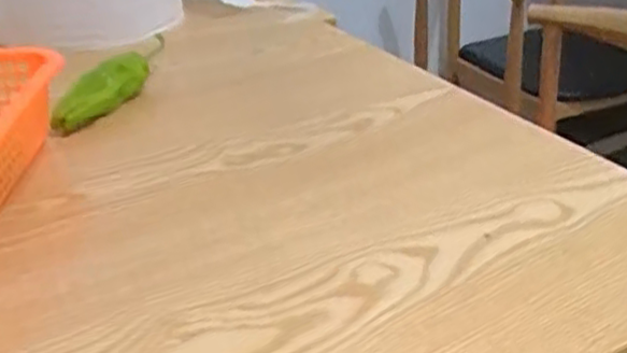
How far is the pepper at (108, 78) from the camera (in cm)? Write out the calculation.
Edges: (51, 117), (163, 47)
Physical span ≈ 11.9 cm
Span in the image = sqrt((163 - 51)^2 + (117 - 47)^2) = 132 px
Focal length ≈ 760 px
Depth = focal length * physical span / span in the image = 760 * 11.9 / 132 = 68.5 cm
